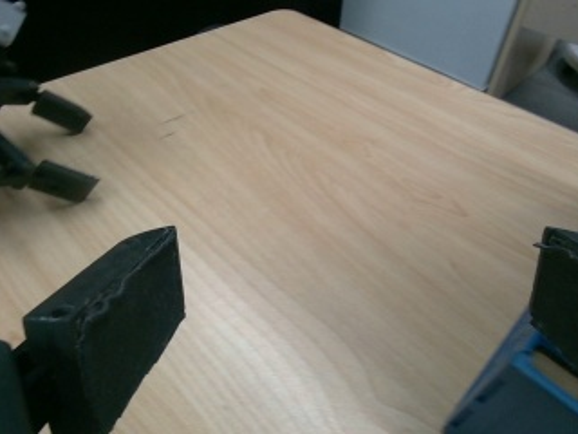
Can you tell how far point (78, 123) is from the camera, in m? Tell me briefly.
The distance from the camera to point (78, 123) is 0.364 metres.

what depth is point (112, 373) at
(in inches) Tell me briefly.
The camera is separated from point (112, 373) by 2.7 inches.

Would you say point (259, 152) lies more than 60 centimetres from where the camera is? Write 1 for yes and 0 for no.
0

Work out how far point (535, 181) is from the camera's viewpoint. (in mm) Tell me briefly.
From the viewpoint of this photo, point (535, 181) is 325 millimetres away.

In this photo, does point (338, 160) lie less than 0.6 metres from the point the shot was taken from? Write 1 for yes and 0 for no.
1

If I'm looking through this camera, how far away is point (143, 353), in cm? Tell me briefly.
In this image, the depth of point (143, 353) is roughly 7.8 centimetres.

